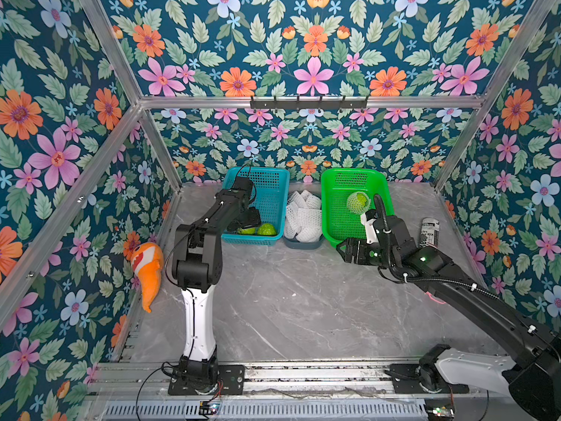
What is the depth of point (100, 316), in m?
0.796
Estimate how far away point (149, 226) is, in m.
1.063
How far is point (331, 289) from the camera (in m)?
0.923
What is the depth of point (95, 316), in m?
0.781
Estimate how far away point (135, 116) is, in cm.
92.3
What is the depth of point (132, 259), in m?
0.909
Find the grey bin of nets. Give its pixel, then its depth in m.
(290, 244), 1.011 m
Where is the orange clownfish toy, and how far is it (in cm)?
(148, 270), 88.4 cm
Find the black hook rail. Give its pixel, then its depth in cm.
(297, 104), 93.5 cm
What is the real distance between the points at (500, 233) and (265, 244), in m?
0.800
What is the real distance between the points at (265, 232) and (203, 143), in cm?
44.6
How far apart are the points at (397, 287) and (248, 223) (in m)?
0.553
